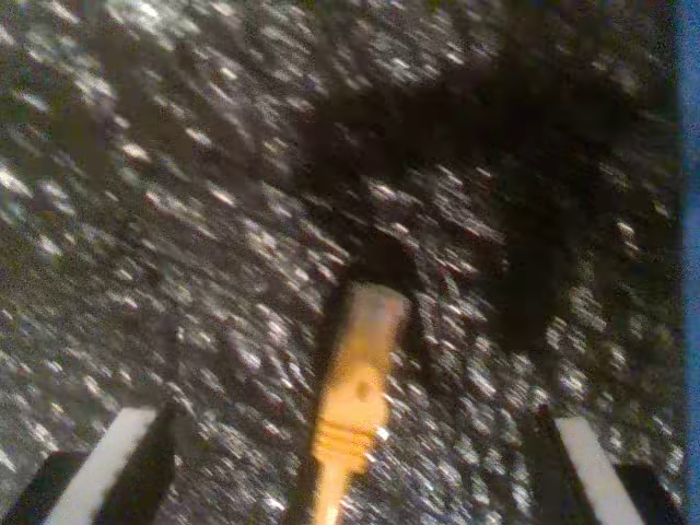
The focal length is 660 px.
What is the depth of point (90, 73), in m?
0.12
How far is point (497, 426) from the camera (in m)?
0.16
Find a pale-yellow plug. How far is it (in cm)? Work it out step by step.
Position in the image: (353, 409)
Endpoints: (322, 399), (387, 413)
Span in the image = √((387 - 322)² + (413 - 399)²) = 66 px
Actual span ≈ 1.4 cm
Depth = focal length × actual span / span in the image = 660 × 1.4 / 66 = 14.0 cm
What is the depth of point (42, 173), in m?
0.13
